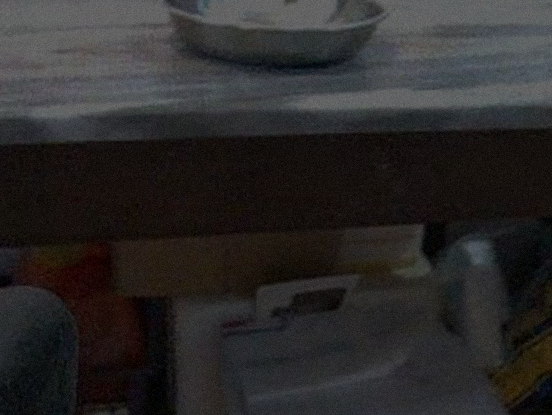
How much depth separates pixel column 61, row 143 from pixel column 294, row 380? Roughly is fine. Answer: I'd say 49 centimeters.
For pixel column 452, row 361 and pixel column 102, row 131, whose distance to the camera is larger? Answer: Pixel column 452, row 361 is the more distant one.
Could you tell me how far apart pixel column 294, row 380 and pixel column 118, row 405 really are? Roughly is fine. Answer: Just about 31 centimeters.
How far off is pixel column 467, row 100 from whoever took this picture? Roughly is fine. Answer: Around 48 centimeters.
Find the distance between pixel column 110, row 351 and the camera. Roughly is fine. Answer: Depth: 109 centimeters.
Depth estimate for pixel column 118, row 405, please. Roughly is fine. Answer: 111 centimeters or so.
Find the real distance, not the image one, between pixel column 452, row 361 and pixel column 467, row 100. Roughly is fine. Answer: About 59 centimeters apart.
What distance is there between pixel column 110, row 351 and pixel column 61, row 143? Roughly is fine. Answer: Straight line: 70 centimeters.
